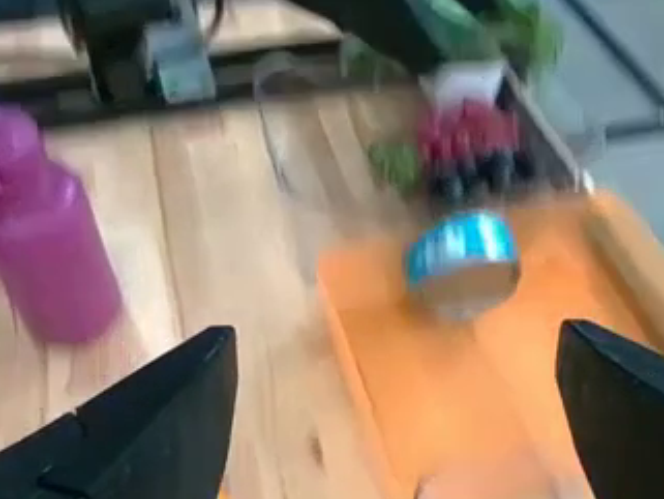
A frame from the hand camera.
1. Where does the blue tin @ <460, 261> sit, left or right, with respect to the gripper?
Right.
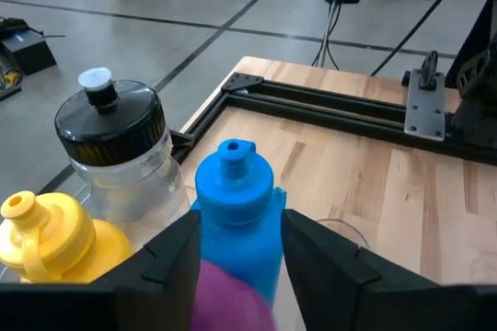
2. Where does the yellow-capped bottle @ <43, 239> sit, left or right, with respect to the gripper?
Left.
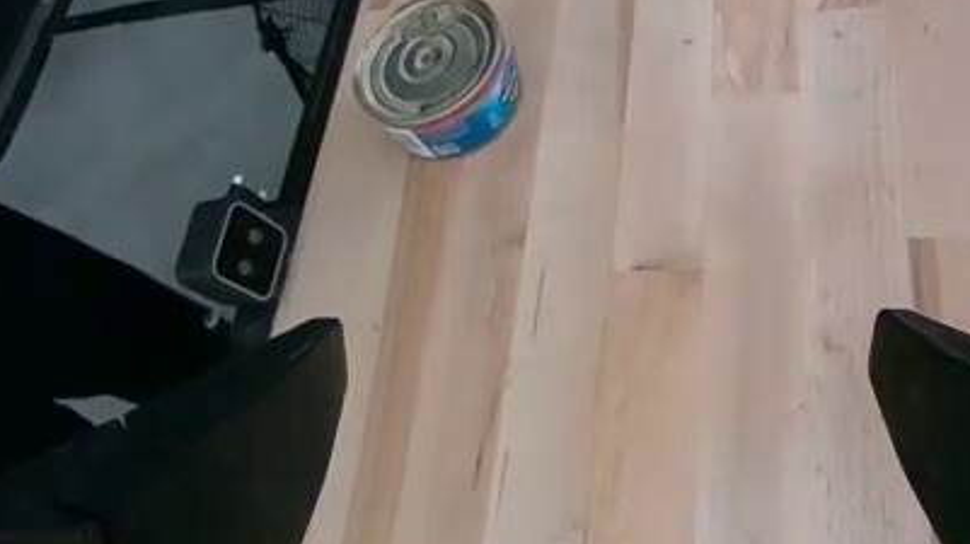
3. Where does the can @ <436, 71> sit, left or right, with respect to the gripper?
Left.
